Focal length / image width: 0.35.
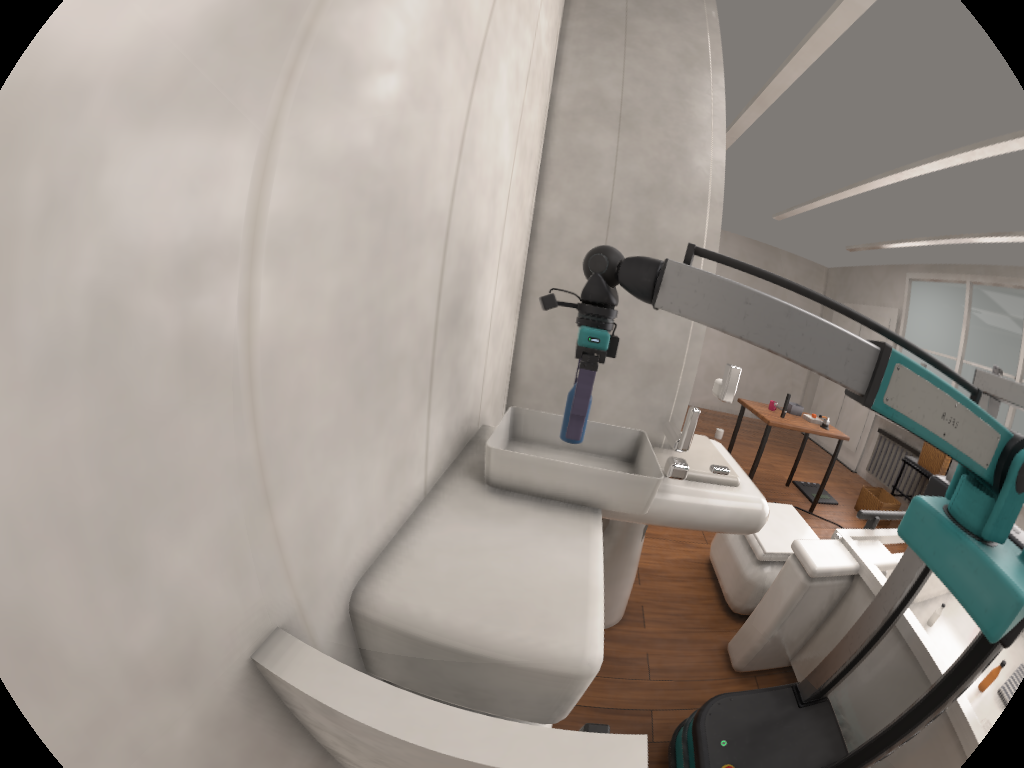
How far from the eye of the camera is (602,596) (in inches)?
15.15

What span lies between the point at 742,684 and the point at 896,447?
364.2 centimetres

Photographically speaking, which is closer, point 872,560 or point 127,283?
point 127,283

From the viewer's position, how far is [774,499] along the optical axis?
7.671 ft

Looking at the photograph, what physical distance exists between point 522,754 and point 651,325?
1040 millimetres

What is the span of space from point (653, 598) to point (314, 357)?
5.762 ft

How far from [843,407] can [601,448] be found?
5.096 meters

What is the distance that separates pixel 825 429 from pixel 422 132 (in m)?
3.093

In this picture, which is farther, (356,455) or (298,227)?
(356,455)

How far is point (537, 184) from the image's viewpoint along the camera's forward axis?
96.3 cm

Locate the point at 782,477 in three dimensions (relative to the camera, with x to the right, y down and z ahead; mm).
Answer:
(2701, 933, 2752)

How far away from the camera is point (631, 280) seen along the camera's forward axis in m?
0.499

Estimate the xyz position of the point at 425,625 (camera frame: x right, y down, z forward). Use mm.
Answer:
(-92, 256, 309)

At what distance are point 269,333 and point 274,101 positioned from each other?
14.5 centimetres

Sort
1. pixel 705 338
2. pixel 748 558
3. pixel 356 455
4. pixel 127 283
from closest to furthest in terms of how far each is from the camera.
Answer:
pixel 127 283 < pixel 356 455 < pixel 748 558 < pixel 705 338

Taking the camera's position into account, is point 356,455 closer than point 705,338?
Yes

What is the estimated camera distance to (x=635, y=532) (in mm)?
1148

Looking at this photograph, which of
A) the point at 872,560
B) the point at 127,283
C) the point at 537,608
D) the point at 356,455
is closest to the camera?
the point at 127,283

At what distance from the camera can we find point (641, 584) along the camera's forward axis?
148.5cm

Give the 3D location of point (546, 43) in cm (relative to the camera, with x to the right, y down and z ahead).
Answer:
(9.7, -95.8, 67.2)

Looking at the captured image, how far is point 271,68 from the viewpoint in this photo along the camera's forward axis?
0.110m

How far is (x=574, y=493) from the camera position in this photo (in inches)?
21.99

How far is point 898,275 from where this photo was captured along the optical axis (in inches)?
92.15
